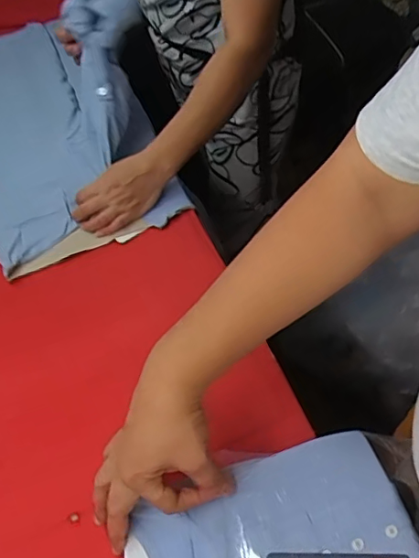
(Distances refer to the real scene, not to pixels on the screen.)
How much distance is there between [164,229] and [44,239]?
16.9 cm

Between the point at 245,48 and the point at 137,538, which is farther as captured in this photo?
the point at 245,48

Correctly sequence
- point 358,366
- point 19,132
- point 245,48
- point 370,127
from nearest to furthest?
1. point 370,127
2. point 245,48
3. point 19,132
4. point 358,366

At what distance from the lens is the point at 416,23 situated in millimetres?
1314

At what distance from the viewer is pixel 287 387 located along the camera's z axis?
0.59m

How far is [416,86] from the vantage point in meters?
0.32

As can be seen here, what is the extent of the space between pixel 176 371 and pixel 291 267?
4.88 inches

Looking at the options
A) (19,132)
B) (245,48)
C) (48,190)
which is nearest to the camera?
(245,48)

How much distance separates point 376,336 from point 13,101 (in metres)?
0.84

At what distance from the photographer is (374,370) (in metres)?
1.31

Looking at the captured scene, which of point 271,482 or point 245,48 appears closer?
point 271,482

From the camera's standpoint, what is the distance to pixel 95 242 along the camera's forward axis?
779 mm

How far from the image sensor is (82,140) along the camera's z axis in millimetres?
889

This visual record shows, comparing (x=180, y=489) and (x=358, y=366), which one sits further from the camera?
(x=358, y=366)

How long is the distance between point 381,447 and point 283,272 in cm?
21.7

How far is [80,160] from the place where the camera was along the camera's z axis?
86.7 cm

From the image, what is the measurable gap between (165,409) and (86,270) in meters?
0.37

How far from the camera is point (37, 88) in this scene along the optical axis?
103.7cm

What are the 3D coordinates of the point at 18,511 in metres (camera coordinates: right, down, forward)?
(-0.194, 0.241, 0.563)

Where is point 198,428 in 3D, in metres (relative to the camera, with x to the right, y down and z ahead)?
(-0.008, 0.127, 0.448)

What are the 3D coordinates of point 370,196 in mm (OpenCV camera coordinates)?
(121, -62, 392)

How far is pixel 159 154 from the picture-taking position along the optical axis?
78.6 centimetres

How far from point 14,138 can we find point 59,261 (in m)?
0.31
